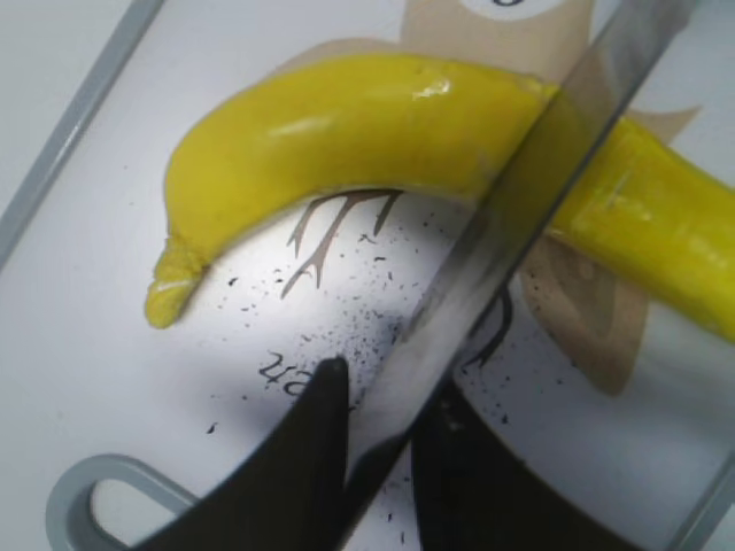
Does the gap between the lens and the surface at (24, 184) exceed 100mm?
Yes.
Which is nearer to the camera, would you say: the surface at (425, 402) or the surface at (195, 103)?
surface at (425, 402)
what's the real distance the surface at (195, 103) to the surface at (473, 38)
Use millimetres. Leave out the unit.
78
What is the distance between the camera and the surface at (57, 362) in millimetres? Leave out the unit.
165
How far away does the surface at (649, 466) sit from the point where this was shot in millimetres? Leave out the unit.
162
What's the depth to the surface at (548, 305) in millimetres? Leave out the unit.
158
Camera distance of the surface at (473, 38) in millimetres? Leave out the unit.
153
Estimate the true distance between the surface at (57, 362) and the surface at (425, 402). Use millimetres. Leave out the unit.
119
